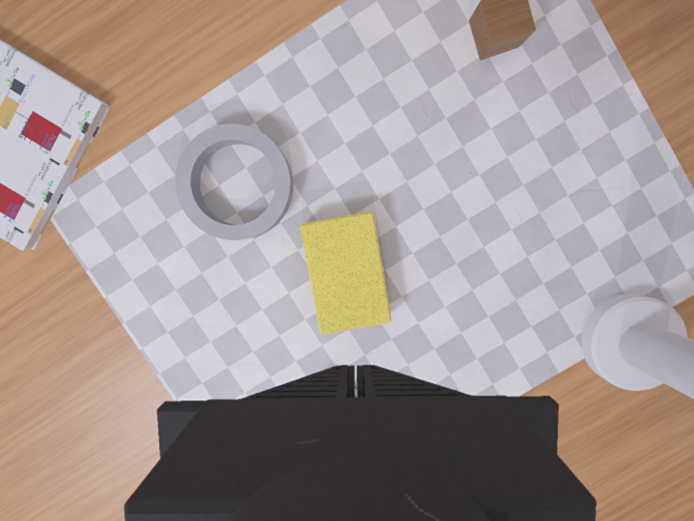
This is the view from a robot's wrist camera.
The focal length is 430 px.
The estimated distance from the surface at x=354, y=168 to the surface at x=493, y=32 is 16.1 centimetres.
The estimated distance from the sponge at x=346, y=272 to the cube at x=500, y=26 is 24.4 centimetres.
The estimated distance from the surface at x=76, y=211 to the surface at x=356, y=66 is 30.0 centimetres.
The estimated distance from the surface at x=28, y=44 to the surface at x=238, y=338 is 33.6 centimetres.
The camera depth at the surface at x=354, y=168 is 40.3 centimetres.
As far as I can tell, the cube at x=500, y=26 is 35.4 centimetres from the camera.
